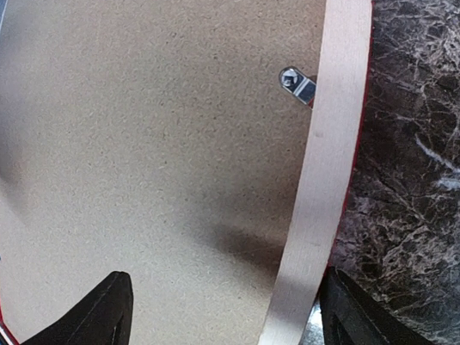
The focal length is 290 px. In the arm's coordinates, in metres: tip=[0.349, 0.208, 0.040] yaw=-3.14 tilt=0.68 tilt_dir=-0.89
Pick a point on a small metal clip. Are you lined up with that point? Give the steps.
Small metal clip: at (300, 86)
Going straight down, the gripper lands at: (245, 272)
Gap right in the picture ≈ 0.023 m
Gap up in the picture ≈ 0.071 m
Picture right, in the arm's axes = (cos(yaw), sin(yaw)) = (cos(-3.14), sin(-3.14)) = (-1.000, -0.002)
Picture up, in the arm's axes = (-sin(yaw), cos(yaw)) = (0.002, -1.000)
Move = gap right * picture right + gap up * picture up = 0.023 * (-1.000, -0.002) + 0.071 * (0.002, -1.000) = (-0.023, -0.071) m
Target = tip + move = (0.349, 0.208) + (-0.023, -0.071) = (0.326, 0.137) m
Length of the move = sqrt((-0.023)^2 + (-0.071)^2) = 0.075 m
Lined up (within 0.02 m)? 0.075 >= 0.02, so no
